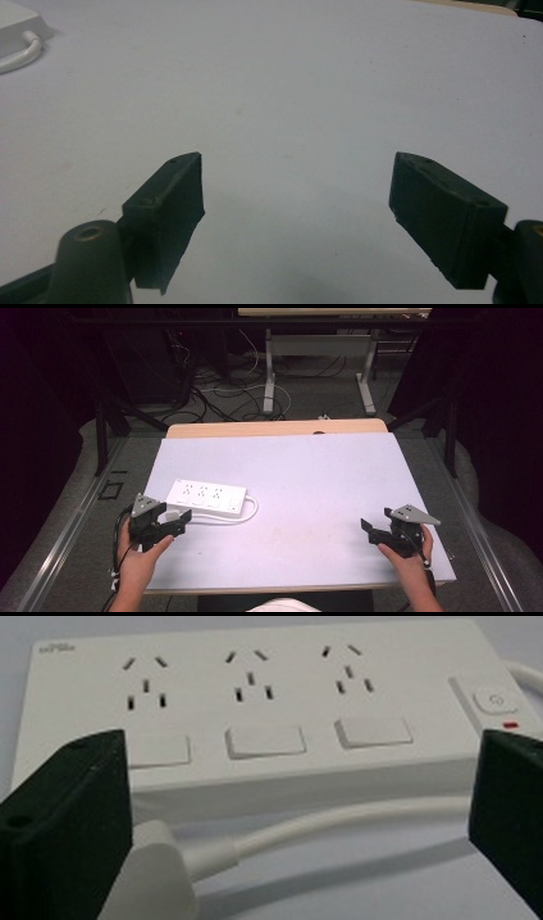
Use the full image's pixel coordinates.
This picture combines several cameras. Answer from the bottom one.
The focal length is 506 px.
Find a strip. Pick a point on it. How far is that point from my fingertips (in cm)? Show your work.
Where the fingertips would meet: pixel (312, 790), depth: about 11.4 cm
Strip: pixel (265, 705), depth: about 20.8 cm
Forward = object depth - fingertip depth = 20.8 - 11.4 = 9.4 cm
Right of the fingertips: about -1.1 cm
Down from the fingertips: about -2.9 cm
Distance = sqrt(forward^2 + right^2 + down^2) = sqrt(9.4^2 + (-1.1)^2 + (-2.9)^2) = 9.9 cm
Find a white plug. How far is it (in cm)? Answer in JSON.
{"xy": [147, 898], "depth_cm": 15.5}
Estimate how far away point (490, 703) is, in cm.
21.5
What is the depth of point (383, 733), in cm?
20.2
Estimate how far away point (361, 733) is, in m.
0.200
